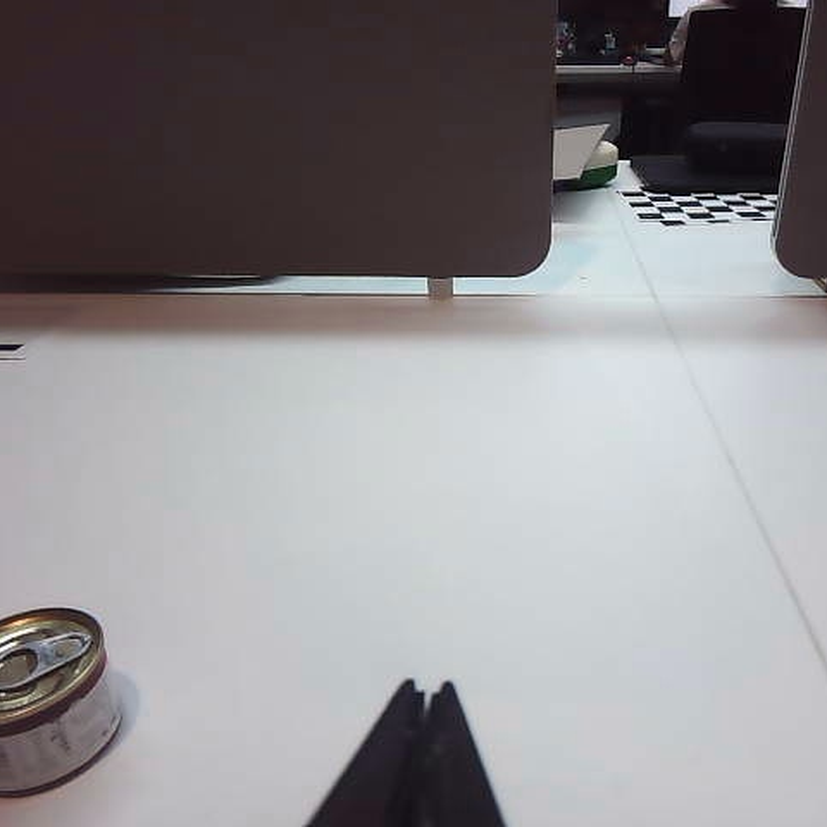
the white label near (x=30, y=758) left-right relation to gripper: Left
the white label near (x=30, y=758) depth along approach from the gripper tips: 9.6 cm
